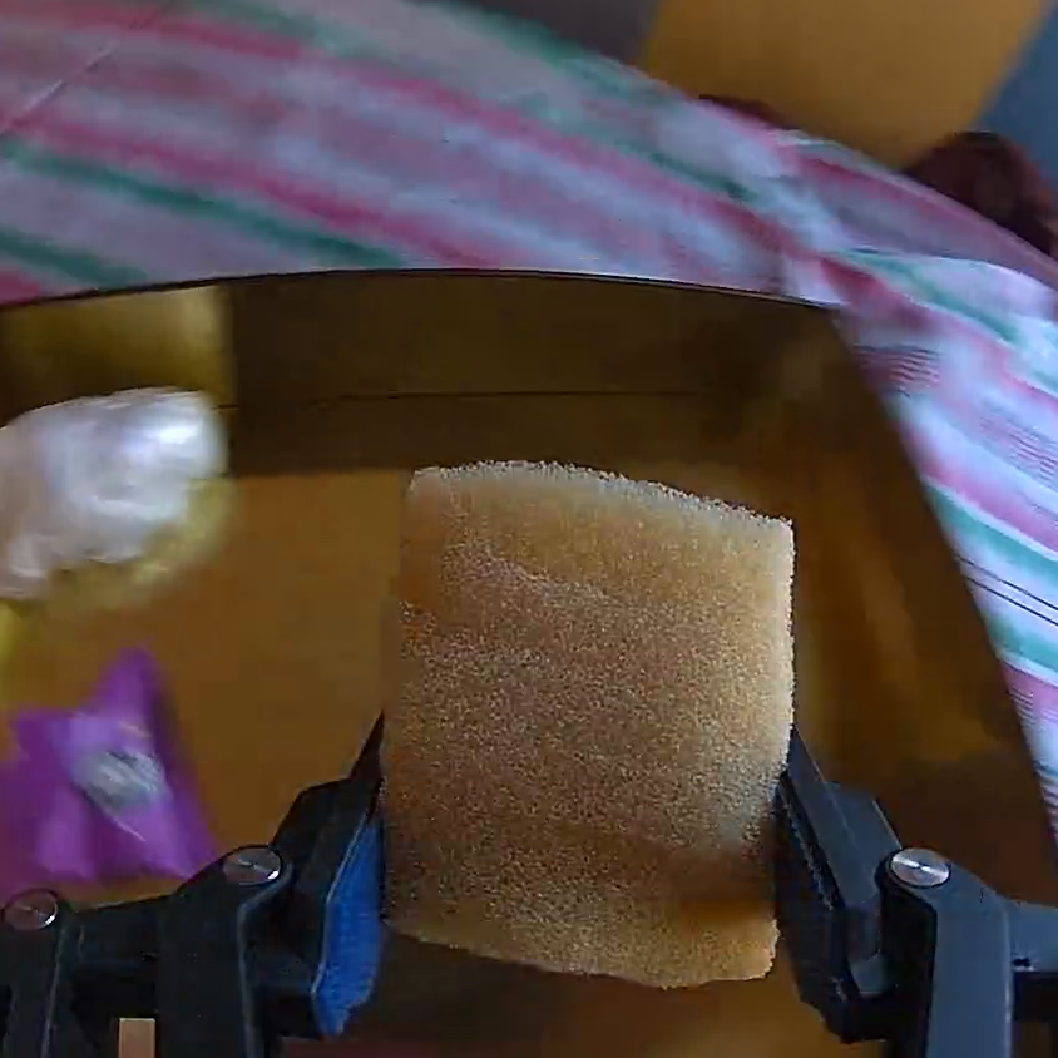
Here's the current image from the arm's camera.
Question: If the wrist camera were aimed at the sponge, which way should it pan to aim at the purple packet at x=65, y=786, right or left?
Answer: left

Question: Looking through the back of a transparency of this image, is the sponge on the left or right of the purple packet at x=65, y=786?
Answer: left

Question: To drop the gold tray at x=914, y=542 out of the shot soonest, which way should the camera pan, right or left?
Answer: left

